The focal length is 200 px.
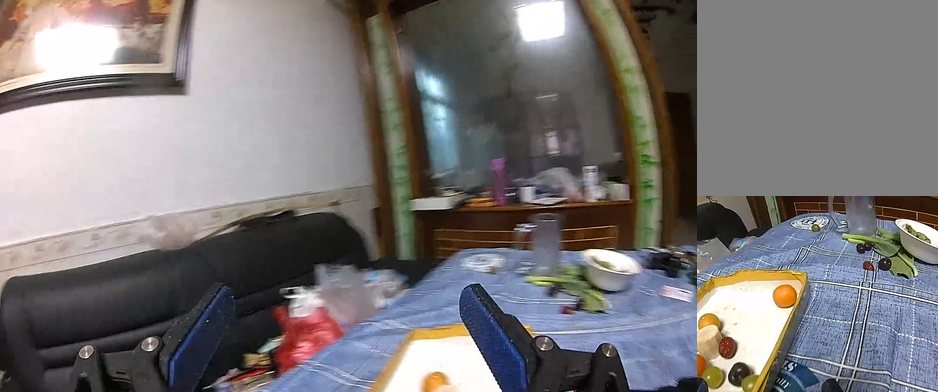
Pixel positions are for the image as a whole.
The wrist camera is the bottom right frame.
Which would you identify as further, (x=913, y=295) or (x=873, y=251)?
(x=873, y=251)

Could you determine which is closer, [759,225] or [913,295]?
[913,295]

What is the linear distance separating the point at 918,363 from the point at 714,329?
0.842 feet

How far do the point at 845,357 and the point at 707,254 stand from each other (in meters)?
0.694

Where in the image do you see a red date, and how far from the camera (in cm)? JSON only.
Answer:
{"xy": [728, 347], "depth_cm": 22.0}

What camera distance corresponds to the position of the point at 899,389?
0.183 metres

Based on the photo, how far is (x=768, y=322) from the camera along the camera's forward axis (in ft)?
0.897

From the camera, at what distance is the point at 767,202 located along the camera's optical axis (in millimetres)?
1508

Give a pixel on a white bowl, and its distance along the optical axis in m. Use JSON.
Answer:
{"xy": [927, 245], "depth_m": 0.354}

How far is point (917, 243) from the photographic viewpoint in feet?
1.204

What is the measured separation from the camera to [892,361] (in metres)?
0.211

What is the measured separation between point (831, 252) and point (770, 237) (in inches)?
8.08

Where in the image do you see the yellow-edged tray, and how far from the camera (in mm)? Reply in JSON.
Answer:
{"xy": [787, 331], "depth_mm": 207}

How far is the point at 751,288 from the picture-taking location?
12.79 inches

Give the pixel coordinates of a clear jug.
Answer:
[857, 206]

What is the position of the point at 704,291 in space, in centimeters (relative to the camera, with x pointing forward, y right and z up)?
(31.9, -19.8, 0.9)

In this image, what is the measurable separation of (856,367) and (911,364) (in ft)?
0.223

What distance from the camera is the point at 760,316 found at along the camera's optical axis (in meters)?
0.286

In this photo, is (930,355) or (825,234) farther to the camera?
(825,234)

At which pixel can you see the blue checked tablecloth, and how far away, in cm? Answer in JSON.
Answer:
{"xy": [915, 364], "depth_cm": 20.7}

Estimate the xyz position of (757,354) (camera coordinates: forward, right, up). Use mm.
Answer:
(227, -71, -73)

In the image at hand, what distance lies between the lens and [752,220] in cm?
165.5
